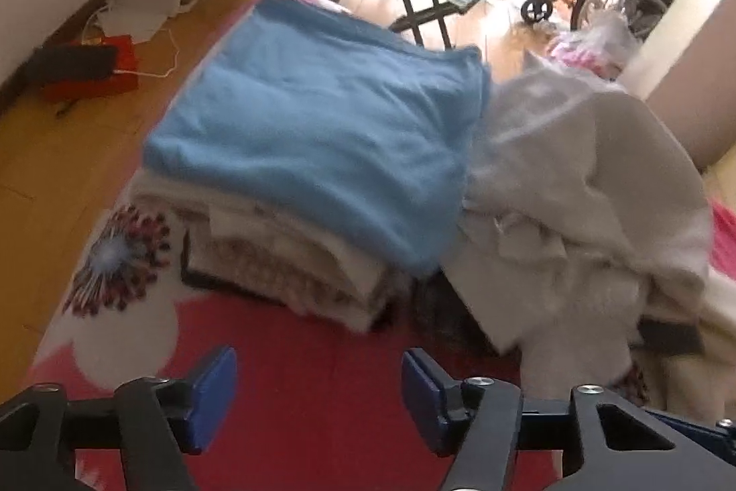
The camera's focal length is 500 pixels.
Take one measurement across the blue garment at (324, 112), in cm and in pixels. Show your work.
Real size ~ 23.3 cm
Edge pixels: (204, 65), (466, 169)
Size in the image = sqrt((466 - 204)**2 + (169 - 65)**2) = 282 px
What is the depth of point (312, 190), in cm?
32.9
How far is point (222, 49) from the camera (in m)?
0.415
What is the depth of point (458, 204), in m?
0.385
